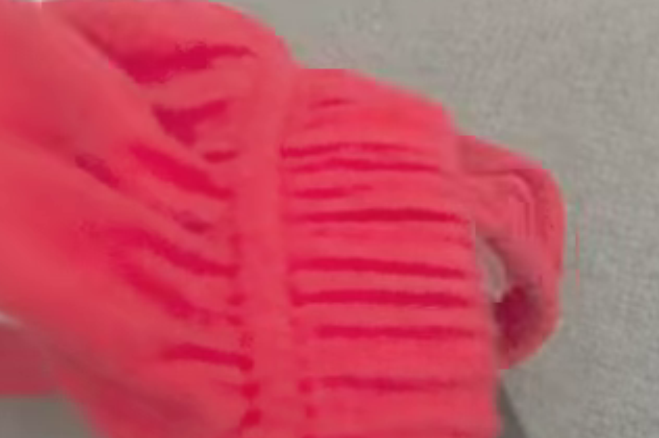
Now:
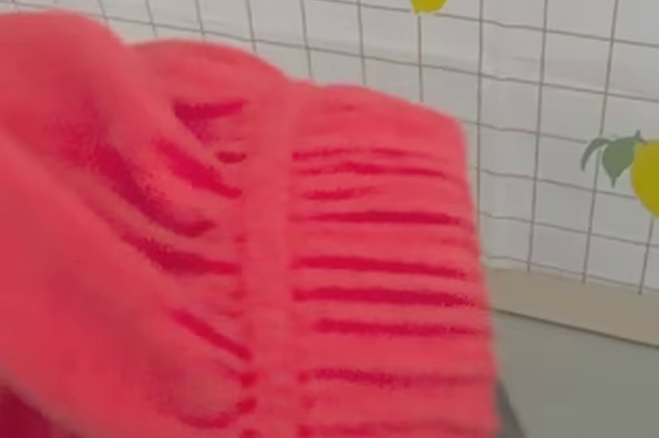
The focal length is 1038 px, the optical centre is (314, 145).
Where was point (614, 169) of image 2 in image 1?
out of view
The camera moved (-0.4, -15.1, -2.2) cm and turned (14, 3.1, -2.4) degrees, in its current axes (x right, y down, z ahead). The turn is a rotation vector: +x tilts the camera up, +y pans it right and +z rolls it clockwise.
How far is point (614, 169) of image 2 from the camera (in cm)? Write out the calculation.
Same point in image 1: out of view, so can't triangulate
Estimated depth ≈ 80.9 cm
